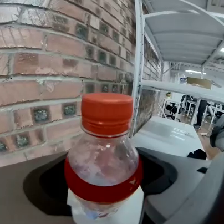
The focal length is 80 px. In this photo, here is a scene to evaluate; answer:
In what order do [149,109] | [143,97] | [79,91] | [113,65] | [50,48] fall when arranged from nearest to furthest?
[50,48] < [79,91] < [113,65] < [143,97] < [149,109]

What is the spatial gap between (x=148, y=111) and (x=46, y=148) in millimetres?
1085

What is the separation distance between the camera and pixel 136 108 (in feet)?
1.550

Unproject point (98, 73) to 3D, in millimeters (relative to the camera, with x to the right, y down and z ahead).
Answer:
(-47, -139, 280)

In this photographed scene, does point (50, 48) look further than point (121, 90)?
No

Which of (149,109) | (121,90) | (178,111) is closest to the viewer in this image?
(121,90)

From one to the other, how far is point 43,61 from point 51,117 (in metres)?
0.144

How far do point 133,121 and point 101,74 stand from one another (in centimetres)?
32.4

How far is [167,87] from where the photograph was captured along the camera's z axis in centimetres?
33.6

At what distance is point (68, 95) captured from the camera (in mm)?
215

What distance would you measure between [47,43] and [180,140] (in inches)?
38.28

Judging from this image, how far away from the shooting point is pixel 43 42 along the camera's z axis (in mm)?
122

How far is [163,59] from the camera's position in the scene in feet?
3.145

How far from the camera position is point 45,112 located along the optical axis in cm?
17.8

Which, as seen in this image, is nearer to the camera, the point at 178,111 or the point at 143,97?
the point at 143,97

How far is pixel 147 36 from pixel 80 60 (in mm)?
716

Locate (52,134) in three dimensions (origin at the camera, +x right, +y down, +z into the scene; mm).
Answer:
(-168, 68, 206)

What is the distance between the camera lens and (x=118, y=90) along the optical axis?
406 millimetres

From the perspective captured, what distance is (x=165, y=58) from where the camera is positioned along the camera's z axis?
3.000ft

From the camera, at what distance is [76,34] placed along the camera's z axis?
0.570ft

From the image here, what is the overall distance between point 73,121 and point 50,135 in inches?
3.19

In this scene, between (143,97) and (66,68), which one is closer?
(66,68)

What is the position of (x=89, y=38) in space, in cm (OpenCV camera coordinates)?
(-7.0, -23.7, 20.8)
